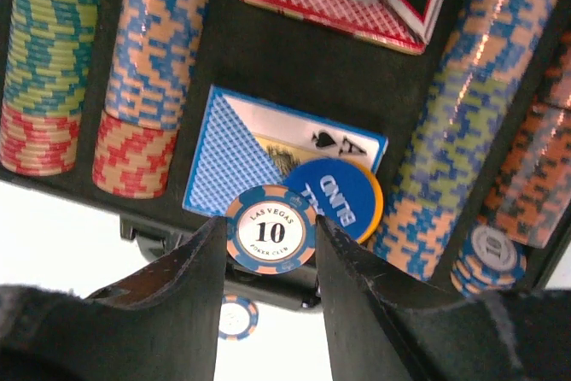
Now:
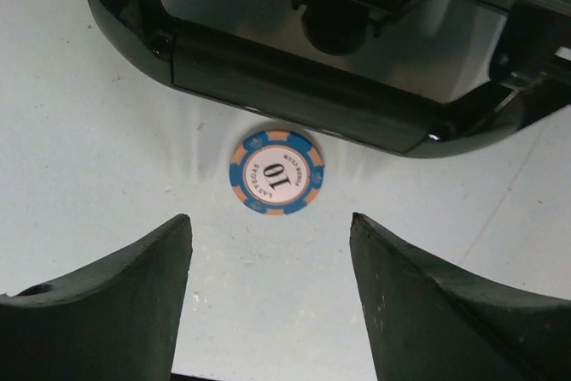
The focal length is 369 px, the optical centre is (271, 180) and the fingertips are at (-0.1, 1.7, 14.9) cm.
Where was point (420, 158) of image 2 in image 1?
[304, 312]
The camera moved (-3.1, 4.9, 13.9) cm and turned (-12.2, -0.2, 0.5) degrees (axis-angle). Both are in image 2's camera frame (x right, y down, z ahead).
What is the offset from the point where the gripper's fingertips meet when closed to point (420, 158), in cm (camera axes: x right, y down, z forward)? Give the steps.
Match in image 1: (304, 312)
Lens distortion: small
Corrected for the turn = (304, 312) rotated by (12.2, 0.2, -0.5) degrees = (304, 228)
Disparity in x = 304 − 420 = -116 px
Pixels from centre = 304 − 271 = 33 px
Depth = (focal length × move right − pixels from centre × move ahead) ÷ disparity = (369 × (-3.1) − 33 × 13.9) ÷ (-116) = (-1143.9 − 458.7) ÷ (-116) = -1602.6 ÷ (-116) = 13.8 cm
Right of the camera = (x − centre x) × depth ÷ focal length = (420 − 271) × 13.8 ÷ 369 = 5.6 cm
Down from the camera = (y − centre y) × depth ÷ focal length = (158 − 180) × 13.8 ÷ 369 = -0.8 cm
Offset = (right, down, depth) − fingertips = (5.6, -0.8, 13.8) − (-0.1, 1.7, 14.9) = (5.7, -2.5, -1.1) cm
Would the fingertips close on that exact spot? no
